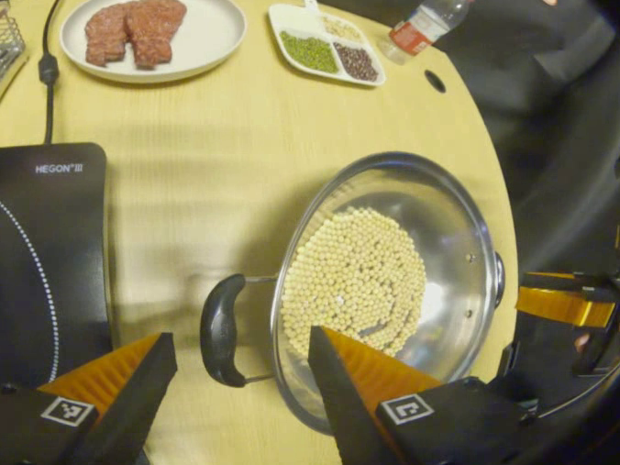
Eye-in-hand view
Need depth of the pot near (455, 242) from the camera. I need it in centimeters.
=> 30.7 centimeters
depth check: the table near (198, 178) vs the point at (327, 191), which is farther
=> the table near (198, 178)
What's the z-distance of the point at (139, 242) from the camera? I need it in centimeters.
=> 19.8 centimeters
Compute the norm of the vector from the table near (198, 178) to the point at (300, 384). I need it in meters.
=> 0.211 meters
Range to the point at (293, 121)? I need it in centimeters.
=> 28.3 centimeters
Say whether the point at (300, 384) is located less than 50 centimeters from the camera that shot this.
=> yes
